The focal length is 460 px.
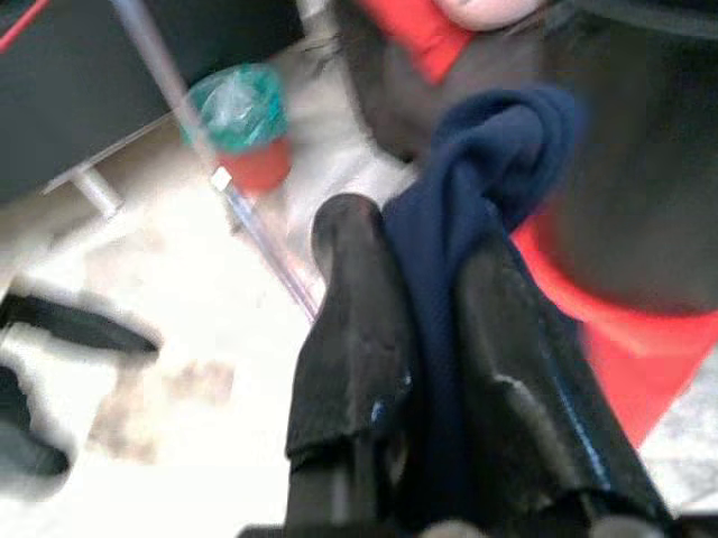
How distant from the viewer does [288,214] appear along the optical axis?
1.176 metres

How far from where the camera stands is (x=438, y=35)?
2.434 feet

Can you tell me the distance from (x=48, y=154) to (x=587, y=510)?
1.229 m

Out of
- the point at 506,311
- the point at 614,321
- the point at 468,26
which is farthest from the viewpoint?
the point at 468,26

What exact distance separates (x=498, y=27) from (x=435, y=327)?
786 millimetres

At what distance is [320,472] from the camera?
0.065 m

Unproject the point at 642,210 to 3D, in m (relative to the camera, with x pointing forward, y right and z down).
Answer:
(0.313, 0.195, -0.039)

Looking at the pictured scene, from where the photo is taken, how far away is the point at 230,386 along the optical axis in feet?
3.075

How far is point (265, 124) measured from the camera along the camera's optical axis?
105.5cm

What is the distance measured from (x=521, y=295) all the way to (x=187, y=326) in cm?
107.0

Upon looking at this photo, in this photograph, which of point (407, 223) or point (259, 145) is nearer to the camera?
point (407, 223)

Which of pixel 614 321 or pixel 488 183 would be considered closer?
pixel 488 183

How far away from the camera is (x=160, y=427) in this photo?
3.022ft

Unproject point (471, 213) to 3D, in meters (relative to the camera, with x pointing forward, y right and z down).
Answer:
(0.071, 0.017, -0.008)

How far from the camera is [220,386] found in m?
0.942

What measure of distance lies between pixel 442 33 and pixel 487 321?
2.597 ft

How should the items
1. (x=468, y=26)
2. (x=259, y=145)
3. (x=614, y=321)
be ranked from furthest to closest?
(x=259, y=145) > (x=468, y=26) > (x=614, y=321)

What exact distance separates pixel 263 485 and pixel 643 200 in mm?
773

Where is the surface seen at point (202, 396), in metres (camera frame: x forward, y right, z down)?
(0.938, -0.327, 0.269)

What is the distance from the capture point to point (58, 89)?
94.7cm

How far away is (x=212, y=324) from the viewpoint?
3.370 ft

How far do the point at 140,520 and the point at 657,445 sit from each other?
90.3 cm
